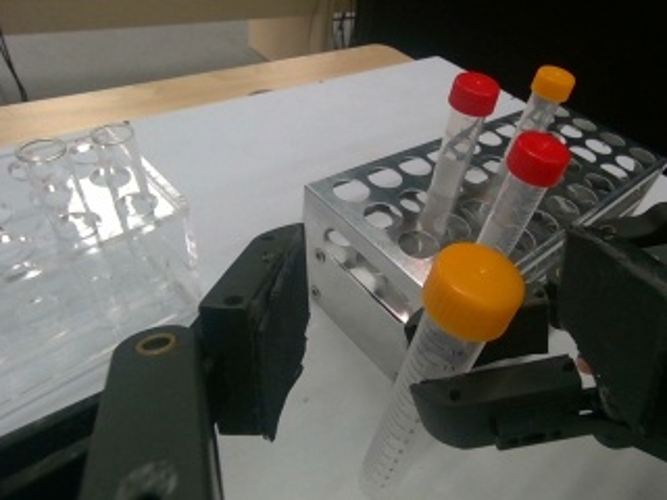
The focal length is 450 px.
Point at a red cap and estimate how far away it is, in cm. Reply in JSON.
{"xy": [474, 88], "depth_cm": 19.6}
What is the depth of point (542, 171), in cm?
16.1
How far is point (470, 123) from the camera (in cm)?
20.4
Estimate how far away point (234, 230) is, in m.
0.299
